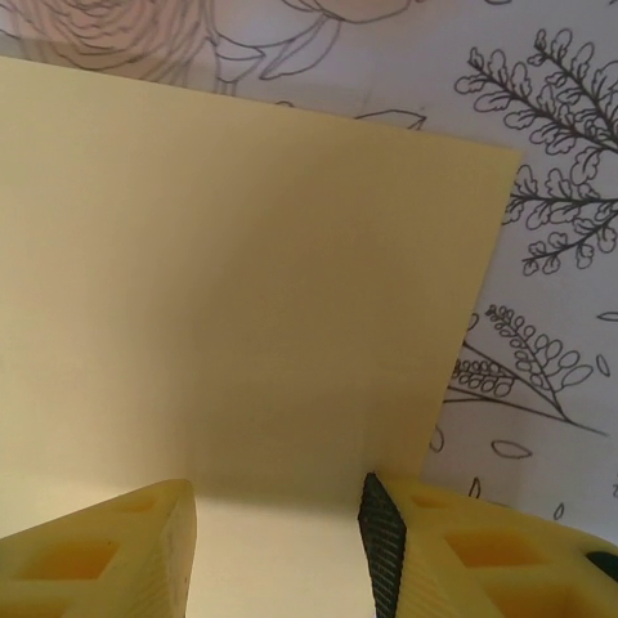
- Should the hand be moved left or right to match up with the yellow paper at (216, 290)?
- left
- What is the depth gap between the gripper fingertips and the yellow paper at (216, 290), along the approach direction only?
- 0.013 metres
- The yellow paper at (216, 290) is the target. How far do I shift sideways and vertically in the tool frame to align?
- 0.012 metres to the left, then 0.037 metres up
